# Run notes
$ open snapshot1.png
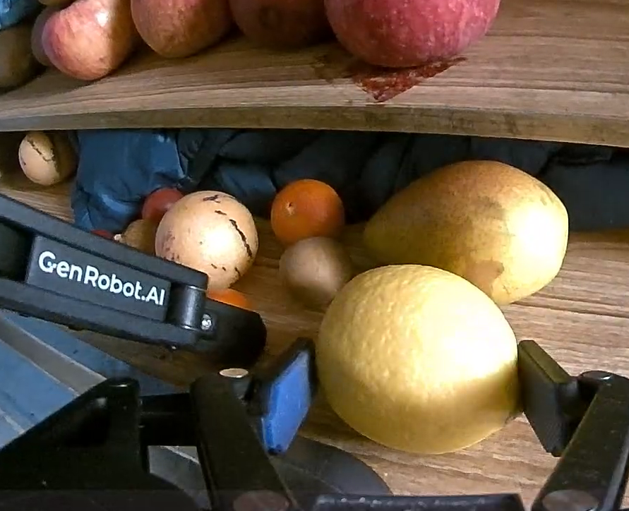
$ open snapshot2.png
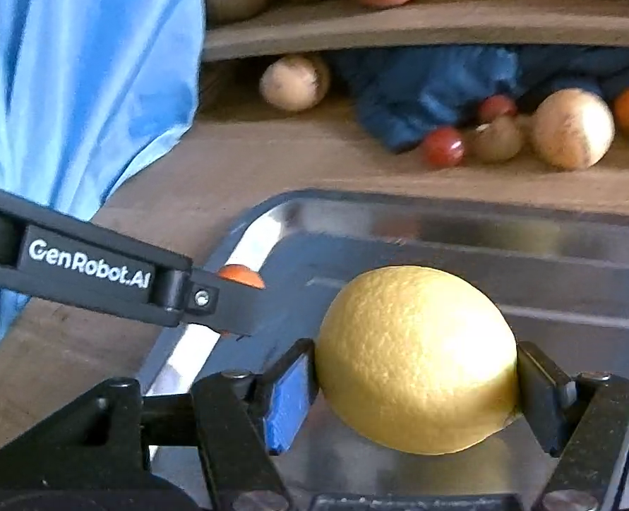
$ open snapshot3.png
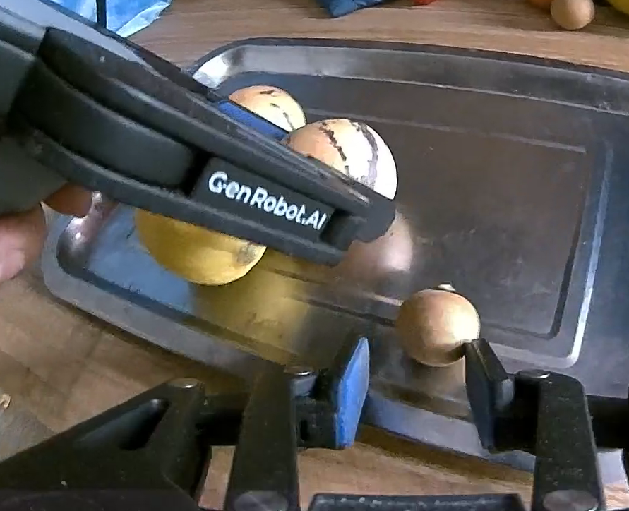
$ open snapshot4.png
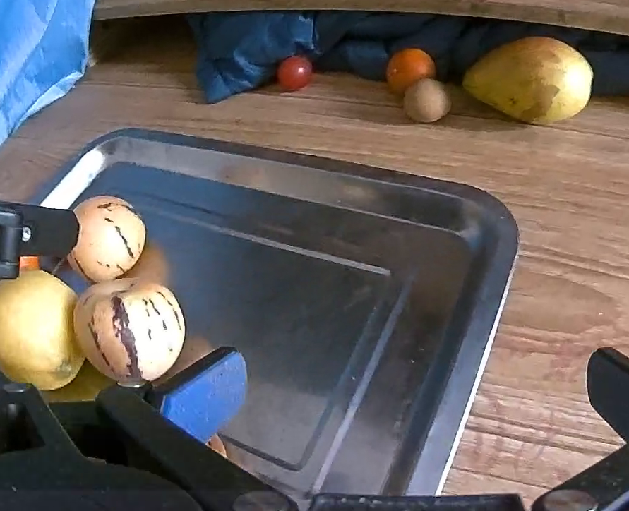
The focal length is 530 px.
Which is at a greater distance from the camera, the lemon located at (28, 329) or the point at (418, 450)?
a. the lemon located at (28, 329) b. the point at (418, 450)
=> a
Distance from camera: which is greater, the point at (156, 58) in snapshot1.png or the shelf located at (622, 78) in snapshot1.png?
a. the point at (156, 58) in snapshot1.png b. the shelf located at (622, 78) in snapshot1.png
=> a
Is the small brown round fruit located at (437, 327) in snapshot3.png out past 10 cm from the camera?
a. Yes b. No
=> a
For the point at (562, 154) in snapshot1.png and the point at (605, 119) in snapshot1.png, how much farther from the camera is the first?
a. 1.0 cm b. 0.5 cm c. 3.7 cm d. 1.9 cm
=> c
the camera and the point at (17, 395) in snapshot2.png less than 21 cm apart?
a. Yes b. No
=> b
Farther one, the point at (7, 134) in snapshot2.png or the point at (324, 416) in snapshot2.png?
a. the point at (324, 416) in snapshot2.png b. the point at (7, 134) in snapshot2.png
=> b
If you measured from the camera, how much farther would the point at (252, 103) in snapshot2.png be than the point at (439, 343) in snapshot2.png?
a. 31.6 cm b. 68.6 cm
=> a
